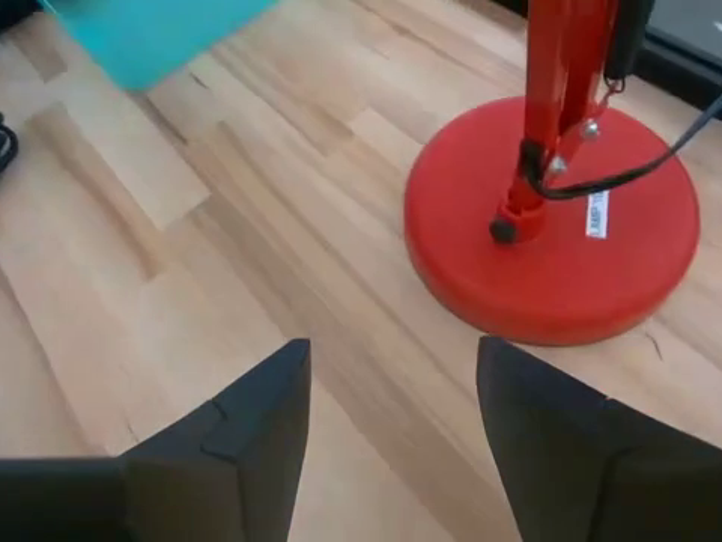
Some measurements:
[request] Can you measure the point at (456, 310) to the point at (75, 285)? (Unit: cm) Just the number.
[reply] 23
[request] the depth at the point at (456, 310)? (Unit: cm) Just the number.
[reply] 25
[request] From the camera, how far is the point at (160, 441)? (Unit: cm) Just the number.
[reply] 6
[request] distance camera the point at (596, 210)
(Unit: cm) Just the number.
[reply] 24
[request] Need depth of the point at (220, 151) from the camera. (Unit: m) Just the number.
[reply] 0.33
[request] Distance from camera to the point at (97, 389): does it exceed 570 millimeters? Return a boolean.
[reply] False
